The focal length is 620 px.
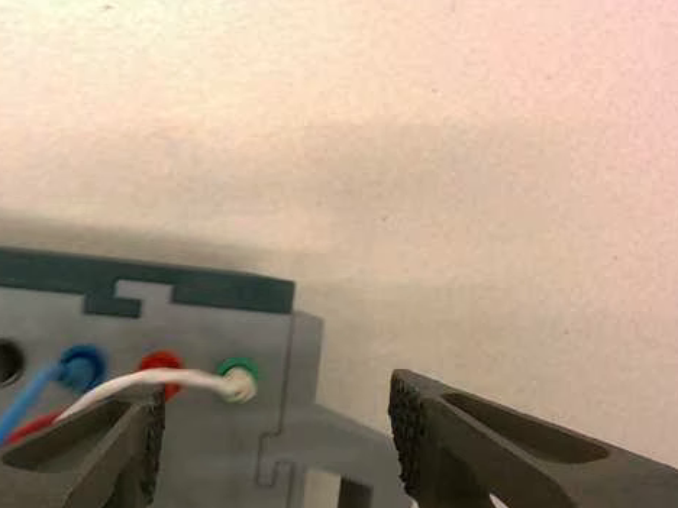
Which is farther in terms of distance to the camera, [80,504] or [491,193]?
[491,193]

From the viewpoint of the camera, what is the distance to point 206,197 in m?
0.269

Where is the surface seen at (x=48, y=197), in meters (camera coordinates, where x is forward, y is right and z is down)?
(0.255, -0.127, -0.025)

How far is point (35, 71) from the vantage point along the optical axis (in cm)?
25.5

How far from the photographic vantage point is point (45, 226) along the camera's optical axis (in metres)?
0.254

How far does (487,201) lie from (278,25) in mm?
123

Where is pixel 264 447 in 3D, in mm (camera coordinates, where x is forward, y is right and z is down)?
(192, -24, 62)

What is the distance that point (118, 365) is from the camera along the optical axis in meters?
0.182

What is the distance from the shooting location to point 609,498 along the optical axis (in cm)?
8.2

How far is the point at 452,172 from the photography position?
293 mm

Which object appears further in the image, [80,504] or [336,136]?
[336,136]

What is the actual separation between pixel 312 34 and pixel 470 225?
0.111 m

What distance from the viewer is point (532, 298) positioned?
0.982 ft

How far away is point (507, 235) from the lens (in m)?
0.298

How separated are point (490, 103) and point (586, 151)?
50 millimetres

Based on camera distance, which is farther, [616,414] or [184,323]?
[616,414]

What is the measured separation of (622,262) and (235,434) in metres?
0.207

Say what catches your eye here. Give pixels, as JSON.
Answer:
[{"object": "plug wires", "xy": [110, 391]}]
